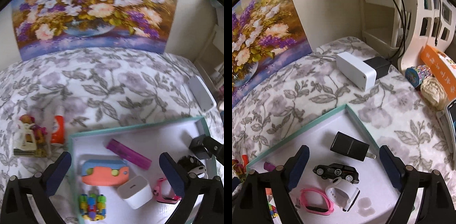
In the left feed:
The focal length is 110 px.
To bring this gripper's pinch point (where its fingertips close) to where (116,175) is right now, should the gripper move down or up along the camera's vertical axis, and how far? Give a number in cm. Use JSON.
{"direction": "down", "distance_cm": 4.5}

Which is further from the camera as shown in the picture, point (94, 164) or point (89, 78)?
point (89, 78)

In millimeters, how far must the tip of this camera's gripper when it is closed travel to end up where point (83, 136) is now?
61

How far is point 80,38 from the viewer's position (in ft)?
0.941

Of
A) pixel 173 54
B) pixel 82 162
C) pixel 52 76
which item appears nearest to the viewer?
pixel 82 162

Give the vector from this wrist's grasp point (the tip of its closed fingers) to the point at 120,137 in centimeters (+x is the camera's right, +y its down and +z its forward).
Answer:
(1.2, -0.3, 5.3)

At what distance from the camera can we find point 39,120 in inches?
7.37

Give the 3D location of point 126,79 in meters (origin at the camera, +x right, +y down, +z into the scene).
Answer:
(0.035, -0.081, 0.250)

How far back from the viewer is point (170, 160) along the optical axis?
0.266ft

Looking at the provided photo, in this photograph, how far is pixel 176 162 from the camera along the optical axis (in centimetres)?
16.2

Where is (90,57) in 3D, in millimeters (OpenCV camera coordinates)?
(-66, -168, 288)

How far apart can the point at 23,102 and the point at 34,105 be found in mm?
46

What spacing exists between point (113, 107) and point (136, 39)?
0.890ft

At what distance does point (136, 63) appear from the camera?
0.283m

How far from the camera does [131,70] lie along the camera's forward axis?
267 millimetres

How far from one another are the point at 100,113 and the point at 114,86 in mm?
74

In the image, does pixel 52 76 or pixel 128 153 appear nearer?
pixel 128 153

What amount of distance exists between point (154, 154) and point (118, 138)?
7.3cm

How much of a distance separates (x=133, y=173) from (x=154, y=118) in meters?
0.116

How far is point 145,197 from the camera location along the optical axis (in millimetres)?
106

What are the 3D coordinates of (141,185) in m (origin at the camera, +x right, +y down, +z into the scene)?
(0.038, 0.094, 0.110)

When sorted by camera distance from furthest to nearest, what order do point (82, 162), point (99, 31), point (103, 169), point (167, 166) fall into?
point (99, 31) > point (82, 162) > point (103, 169) > point (167, 166)

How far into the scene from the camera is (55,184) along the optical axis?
0.063 meters

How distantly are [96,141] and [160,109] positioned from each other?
0.151 meters

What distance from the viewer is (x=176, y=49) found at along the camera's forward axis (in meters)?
0.367

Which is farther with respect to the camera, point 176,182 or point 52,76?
point 52,76

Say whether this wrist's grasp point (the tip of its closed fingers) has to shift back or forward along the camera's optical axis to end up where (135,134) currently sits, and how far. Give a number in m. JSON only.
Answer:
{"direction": "forward", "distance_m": 0.057}
